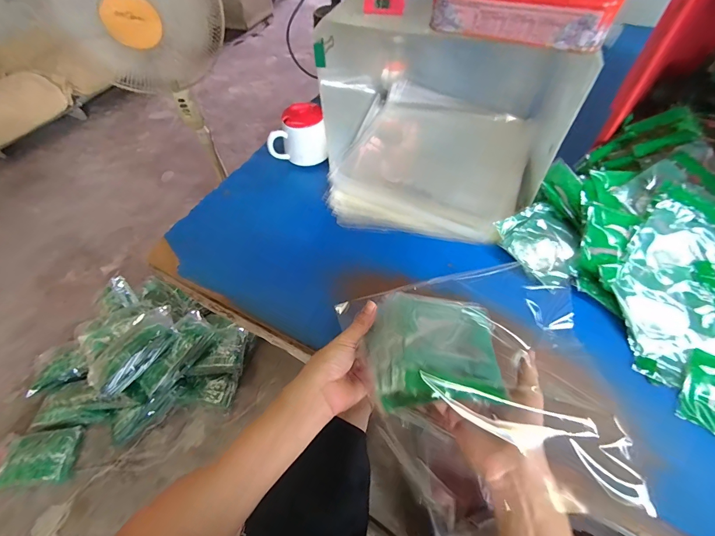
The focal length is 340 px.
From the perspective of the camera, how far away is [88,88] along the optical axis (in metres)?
2.17

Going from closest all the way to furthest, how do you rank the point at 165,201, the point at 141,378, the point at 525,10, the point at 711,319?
1. the point at 525,10
2. the point at 711,319
3. the point at 141,378
4. the point at 165,201

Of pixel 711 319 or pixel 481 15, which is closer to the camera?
pixel 481 15

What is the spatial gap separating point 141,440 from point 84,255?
103.0 centimetres

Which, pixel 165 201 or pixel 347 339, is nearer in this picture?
pixel 347 339

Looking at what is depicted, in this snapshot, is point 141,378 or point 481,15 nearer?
point 481,15

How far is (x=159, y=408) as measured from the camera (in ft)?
3.80

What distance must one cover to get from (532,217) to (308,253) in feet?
1.39

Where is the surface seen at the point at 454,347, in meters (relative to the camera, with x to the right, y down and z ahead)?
(0.102, 0.084, 0.360)

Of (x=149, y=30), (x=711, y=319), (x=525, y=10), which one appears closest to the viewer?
(x=525, y=10)

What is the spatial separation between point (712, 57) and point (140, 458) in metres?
1.84

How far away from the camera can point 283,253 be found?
0.70 metres

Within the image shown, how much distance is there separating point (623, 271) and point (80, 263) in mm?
2093

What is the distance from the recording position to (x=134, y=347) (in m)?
1.10

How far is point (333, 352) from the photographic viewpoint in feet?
1.29

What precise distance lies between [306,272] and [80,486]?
3.611 ft

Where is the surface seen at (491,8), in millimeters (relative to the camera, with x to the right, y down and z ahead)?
(148, -287, 378)

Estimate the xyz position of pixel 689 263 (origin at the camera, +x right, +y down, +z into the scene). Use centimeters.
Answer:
(46.7, -0.7, 48.2)

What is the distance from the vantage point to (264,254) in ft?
2.25

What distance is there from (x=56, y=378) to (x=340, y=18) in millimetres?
1527

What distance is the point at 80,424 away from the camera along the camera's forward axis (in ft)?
3.87

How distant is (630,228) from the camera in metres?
0.51

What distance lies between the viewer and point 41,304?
5.271 ft
